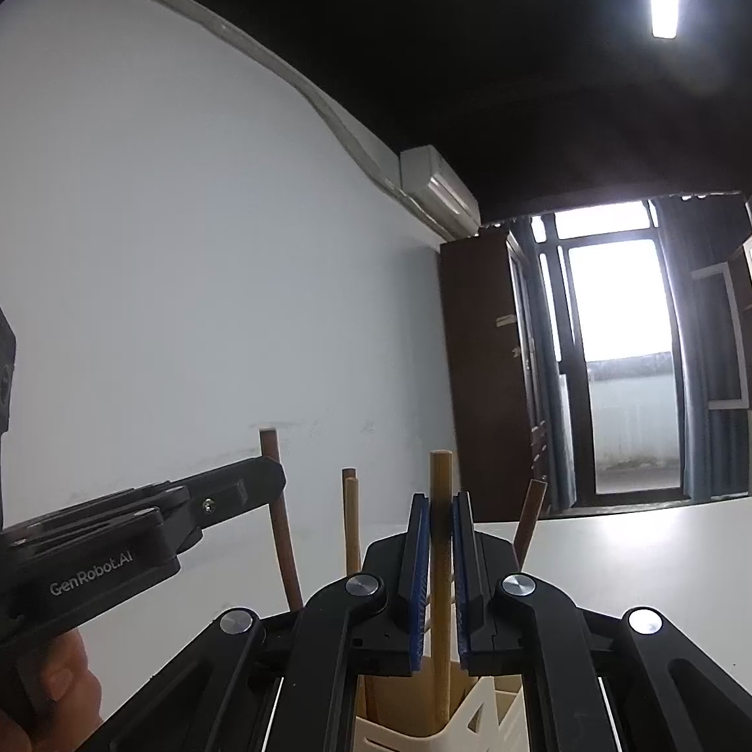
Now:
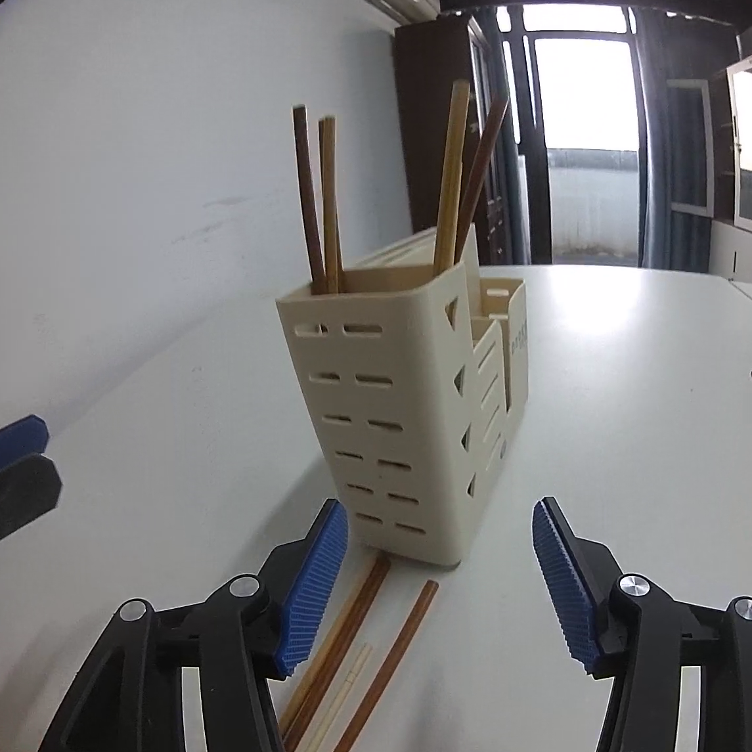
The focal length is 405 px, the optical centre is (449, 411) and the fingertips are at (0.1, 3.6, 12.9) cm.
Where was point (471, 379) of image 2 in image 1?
out of view
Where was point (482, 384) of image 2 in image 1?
[508, 744]
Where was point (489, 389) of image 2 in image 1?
[515, 742]
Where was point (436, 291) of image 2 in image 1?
[454, 725]
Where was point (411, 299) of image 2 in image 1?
[430, 742]
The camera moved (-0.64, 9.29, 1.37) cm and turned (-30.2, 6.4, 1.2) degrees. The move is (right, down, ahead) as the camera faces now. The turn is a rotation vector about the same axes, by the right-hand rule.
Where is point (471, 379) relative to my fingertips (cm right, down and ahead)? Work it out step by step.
In image 1: out of view, so can't triangulate
Depth by eye ≈ 20.4 cm
Right of the camera = (x - centre x) * depth / focal length = (471 - 449) * 20.4 / 405 = 1.1 cm
Down from the camera = (y - centre y) * depth / focal length = (379 - 411) * 20.4 / 405 = -1.6 cm
From the fingertips = (right, down, depth) - fingertips = (1.1, -1.6, 20.4) - (0.1, 3.6, 12.9) = (1.0, -5.2, 7.5) cm
Between the fingers? no
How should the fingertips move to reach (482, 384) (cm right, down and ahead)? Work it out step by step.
In image 1: (508, 744)
Lens distortion: too large to triangulate
Depth by eye ≈ 22.2 cm
Right of the camera = (x - centre x) * depth / focal length = (482 - 449) * 22.2 / 405 = 1.8 cm
Down from the camera = (y - centre y) * depth / focal length = (384 - 411) * 22.2 / 405 = -1.5 cm
From the fingertips = (right, down, depth) - fingertips = (1.8, -1.5, 22.2) - (0.1, 3.6, 12.9) = (1.7, -5.1, 9.3) cm
Between the fingers? no
